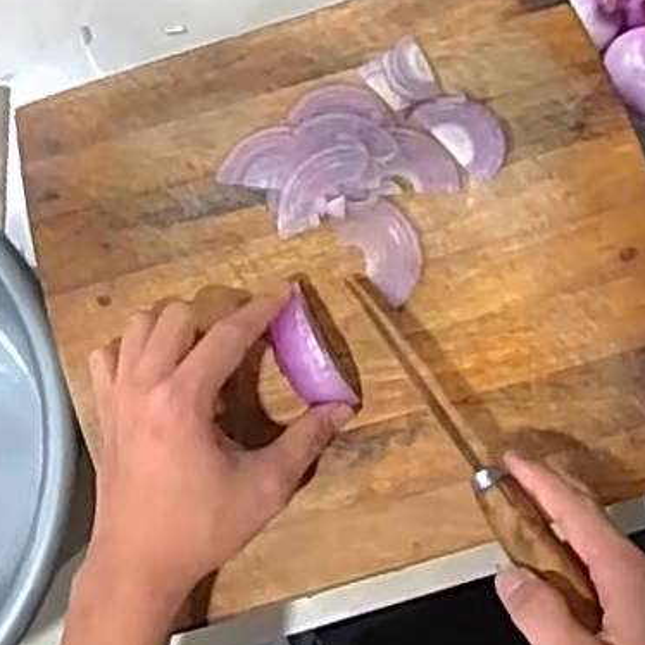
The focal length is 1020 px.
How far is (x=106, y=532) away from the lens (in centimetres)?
45.4

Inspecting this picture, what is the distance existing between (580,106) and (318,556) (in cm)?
25.9

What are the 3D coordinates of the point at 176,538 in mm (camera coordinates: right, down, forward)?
(-63, 93, 435)

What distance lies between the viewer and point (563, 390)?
1.635 feet

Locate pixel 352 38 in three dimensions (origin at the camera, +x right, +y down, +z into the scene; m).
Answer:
(0.015, -0.145, 0.530)

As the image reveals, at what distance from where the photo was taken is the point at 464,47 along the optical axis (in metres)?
0.523

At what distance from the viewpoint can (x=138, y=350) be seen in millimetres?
469

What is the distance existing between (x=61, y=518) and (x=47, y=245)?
140 mm

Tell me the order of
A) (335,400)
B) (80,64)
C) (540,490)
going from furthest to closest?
(80,64) → (335,400) → (540,490)

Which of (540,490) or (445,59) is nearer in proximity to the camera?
(540,490)

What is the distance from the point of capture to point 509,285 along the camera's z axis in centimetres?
50.7

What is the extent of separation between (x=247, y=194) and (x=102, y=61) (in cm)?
23.1

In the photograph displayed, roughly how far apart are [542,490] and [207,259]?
202 millimetres

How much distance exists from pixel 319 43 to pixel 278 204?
0.087 meters

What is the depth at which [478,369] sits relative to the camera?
0.502 m

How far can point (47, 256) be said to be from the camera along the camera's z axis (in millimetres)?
521

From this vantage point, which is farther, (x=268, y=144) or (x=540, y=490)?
(x=268, y=144)

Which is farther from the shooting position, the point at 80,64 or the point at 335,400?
the point at 80,64

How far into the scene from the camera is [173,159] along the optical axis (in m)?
0.527

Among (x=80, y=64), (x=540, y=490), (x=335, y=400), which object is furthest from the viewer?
(x=80, y=64)

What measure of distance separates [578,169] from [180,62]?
210mm

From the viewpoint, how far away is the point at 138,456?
17.55 inches

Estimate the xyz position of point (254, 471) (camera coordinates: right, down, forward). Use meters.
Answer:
(-0.030, 0.066, 0.449)
